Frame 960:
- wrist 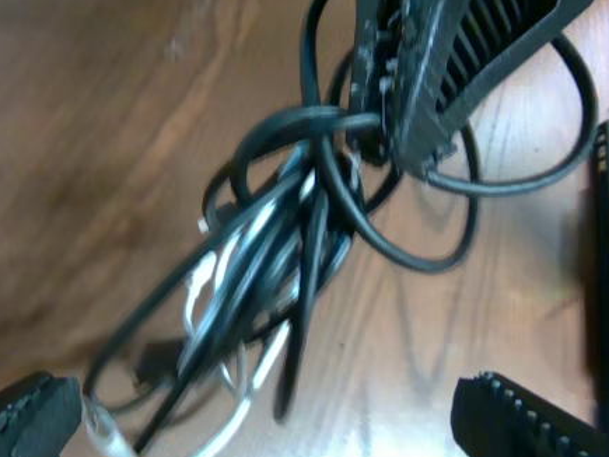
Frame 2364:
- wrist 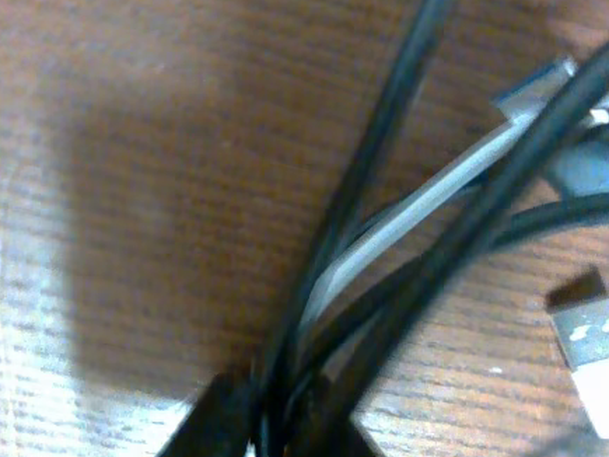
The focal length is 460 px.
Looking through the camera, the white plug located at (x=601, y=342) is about 4 in away.
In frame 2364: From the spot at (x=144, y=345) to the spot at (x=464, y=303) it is 3 in.
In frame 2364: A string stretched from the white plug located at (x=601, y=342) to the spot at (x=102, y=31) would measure 5 in.
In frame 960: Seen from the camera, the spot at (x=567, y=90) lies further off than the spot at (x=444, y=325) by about 8 in.
